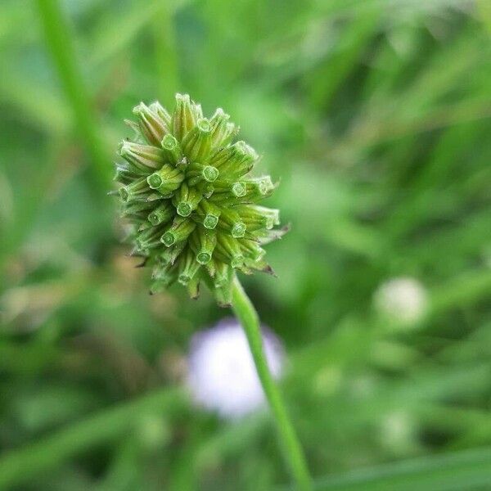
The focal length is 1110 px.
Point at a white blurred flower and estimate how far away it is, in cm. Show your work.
Location: (230, 369)
Endpoints: (215, 411), (242, 330)
Size in pixels = sqrt((242 - 215)^2 + (411 - 330)^2) = 85 px
True size ≈ 1.5 cm
Distance from the camera = focal length * true size / size in pixels = 1110 * 1.5 / 85 = 19.6 cm
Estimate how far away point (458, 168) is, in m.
0.220
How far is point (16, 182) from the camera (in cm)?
19.8
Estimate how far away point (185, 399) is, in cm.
19.0
